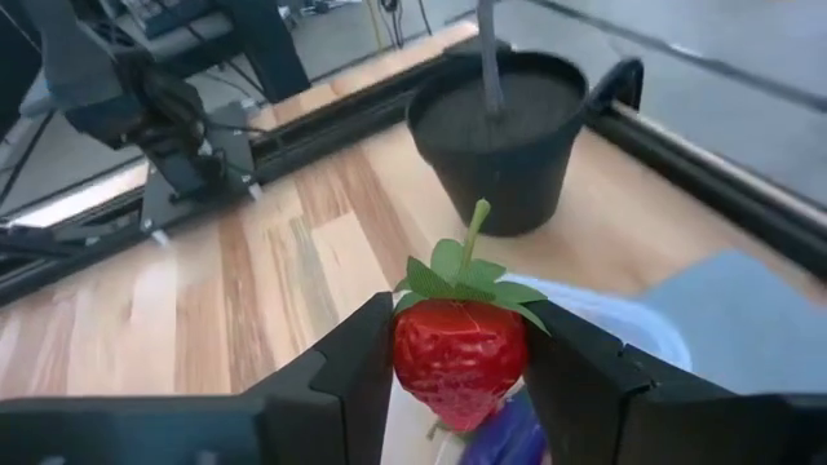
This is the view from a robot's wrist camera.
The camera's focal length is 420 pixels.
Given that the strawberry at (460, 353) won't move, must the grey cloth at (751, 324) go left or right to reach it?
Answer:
Left.
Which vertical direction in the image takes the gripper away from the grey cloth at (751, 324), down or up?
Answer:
Up.
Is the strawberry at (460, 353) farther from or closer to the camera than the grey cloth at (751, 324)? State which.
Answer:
Closer.
